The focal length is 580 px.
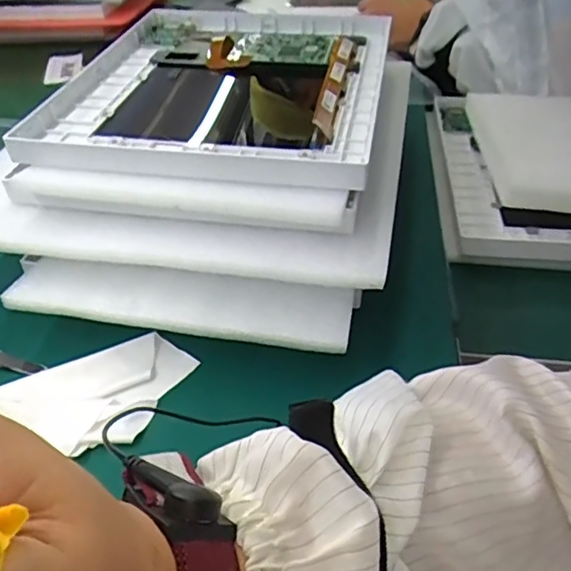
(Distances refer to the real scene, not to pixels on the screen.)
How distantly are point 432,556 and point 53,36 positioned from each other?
3.185 feet

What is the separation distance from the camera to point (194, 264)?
0.367 metres

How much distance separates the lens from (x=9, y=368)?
386 mm

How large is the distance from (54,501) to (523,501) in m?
0.161

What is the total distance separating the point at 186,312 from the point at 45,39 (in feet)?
2.524

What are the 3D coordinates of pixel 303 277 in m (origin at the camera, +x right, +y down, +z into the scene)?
(0.011, -0.005, 0.358)

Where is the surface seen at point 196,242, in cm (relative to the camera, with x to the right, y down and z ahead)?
(-5.7, -2.7, 36.9)

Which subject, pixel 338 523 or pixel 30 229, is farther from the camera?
pixel 30 229

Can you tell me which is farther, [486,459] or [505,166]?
[505,166]

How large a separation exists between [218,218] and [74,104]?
0.199 meters

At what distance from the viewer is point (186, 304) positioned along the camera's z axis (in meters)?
0.365

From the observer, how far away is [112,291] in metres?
0.372

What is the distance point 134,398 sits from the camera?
362 mm

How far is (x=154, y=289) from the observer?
0.369 metres

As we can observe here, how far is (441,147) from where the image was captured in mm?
625

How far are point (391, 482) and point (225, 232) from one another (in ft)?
0.686

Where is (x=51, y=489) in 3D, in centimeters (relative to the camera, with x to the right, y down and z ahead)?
(-4.7, 4.1, 11.5)

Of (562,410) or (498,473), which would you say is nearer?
(498,473)

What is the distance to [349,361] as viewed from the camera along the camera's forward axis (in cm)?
38.1

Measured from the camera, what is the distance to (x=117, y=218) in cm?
39.3

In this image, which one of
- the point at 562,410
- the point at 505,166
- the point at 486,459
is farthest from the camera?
the point at 505,166

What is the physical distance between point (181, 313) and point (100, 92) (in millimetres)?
244

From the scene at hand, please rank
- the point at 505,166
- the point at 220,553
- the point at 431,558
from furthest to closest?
the point at 505,166
the point at 431,558
the point at 220,553
